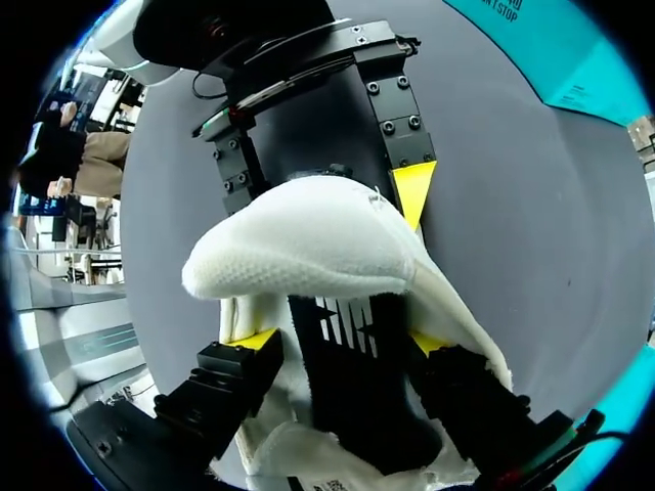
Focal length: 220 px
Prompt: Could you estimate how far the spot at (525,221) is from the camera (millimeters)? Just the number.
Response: 114

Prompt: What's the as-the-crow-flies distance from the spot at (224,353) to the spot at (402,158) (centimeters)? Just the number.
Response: 10.9

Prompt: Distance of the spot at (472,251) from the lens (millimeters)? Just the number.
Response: 124

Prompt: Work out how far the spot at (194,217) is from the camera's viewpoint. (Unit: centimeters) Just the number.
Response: 17.7

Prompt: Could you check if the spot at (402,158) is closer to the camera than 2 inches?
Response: no

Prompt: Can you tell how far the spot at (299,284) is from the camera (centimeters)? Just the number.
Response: 6.3

